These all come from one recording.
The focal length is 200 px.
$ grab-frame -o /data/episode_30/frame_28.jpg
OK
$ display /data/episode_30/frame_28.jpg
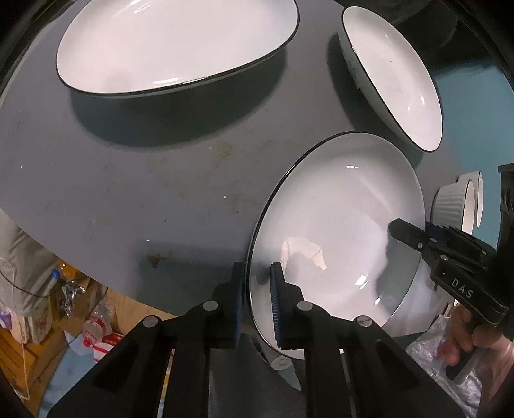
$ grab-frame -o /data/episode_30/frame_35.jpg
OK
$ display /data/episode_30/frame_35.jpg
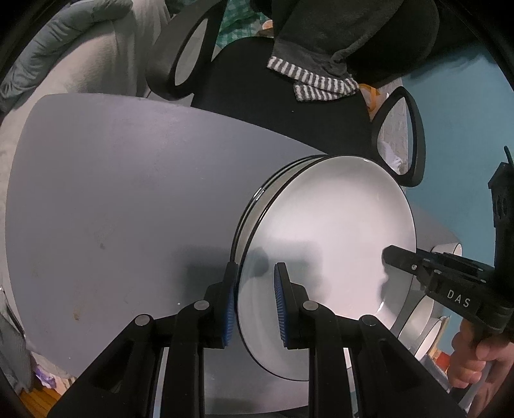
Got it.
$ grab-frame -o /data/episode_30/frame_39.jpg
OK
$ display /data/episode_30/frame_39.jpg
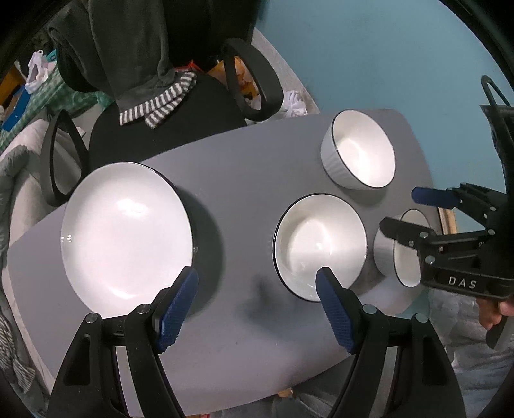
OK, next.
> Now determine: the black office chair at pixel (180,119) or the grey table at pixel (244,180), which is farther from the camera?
the black office chair
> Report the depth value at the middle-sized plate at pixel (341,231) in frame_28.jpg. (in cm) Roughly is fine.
roughly 14 cm
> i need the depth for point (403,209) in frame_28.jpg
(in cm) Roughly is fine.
roughly 14 cm
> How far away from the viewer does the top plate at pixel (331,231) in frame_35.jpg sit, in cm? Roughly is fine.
roughly 13 cm
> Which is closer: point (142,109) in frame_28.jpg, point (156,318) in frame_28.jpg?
point (156,318) in frame_28.jpg
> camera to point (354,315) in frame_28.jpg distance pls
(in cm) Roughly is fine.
roughly 15 cm
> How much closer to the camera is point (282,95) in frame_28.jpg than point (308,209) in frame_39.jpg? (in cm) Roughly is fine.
8 cm
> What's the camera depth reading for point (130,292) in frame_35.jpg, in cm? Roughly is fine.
roughly 15 cm
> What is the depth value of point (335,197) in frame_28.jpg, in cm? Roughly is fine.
roughly 13 cm
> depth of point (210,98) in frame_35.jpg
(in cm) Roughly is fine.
roughly 36 cm
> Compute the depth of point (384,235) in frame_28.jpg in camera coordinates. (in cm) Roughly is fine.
roughly 15 cm
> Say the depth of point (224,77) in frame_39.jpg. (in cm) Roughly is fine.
roughly 67 cm
